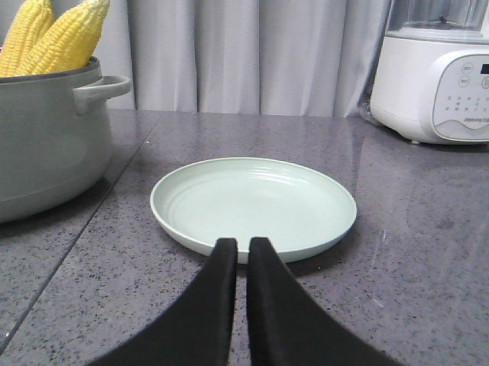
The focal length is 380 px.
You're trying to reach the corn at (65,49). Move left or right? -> Hmm, left.
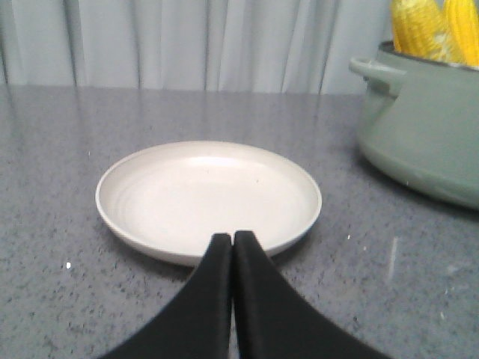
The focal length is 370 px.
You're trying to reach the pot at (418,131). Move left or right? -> Hmm, right.
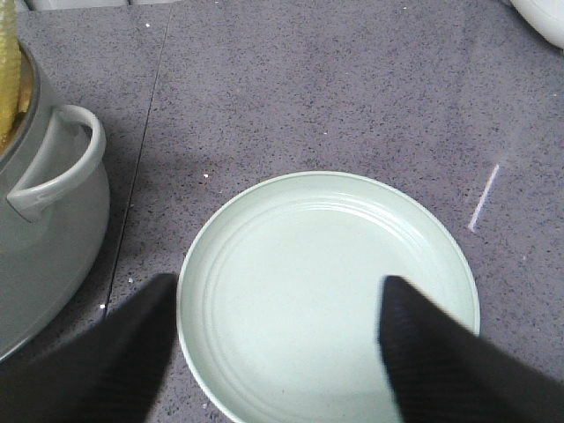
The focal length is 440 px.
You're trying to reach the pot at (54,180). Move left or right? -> Hmm, left.
